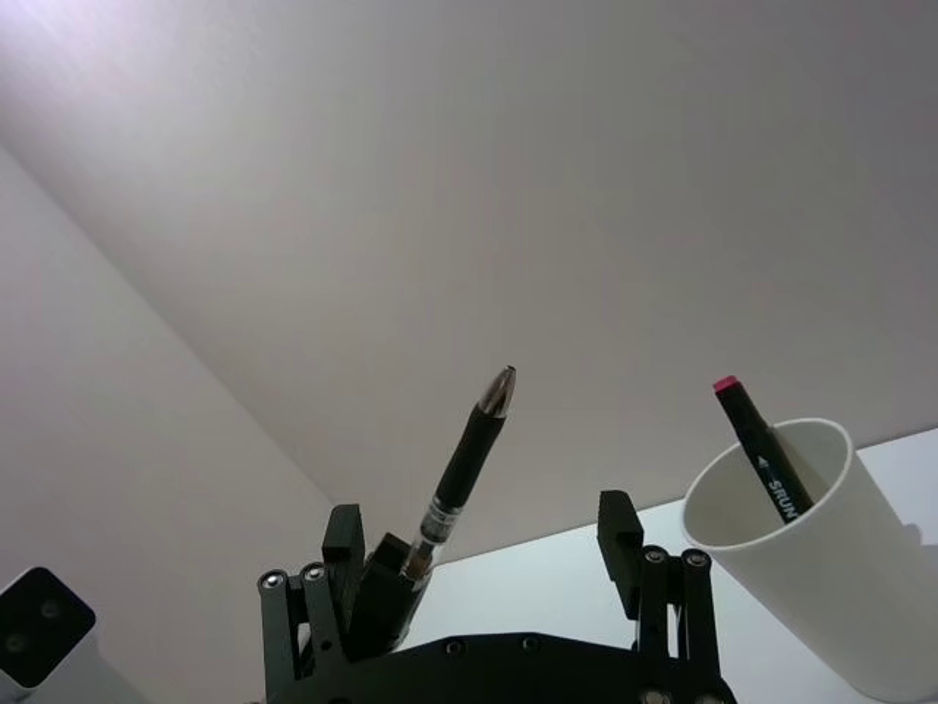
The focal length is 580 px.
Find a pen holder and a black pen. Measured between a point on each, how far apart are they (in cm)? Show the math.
Pen holder: at (844, 575), depth ≈ 23.1 cm
Black pen: at (487, 418), depth ≈ 18.8 cm
Gap in the image plane ≈ 16.2 cm
Depth gap = 23.1 - 18.8 = 4.3 cm
Total distance = √(gap in the image plane² + depth gap²) = √(16.2² + 4.3²) = 16.8 cm
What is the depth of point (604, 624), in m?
0.48
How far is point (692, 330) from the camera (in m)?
0.44
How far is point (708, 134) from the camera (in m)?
0.35
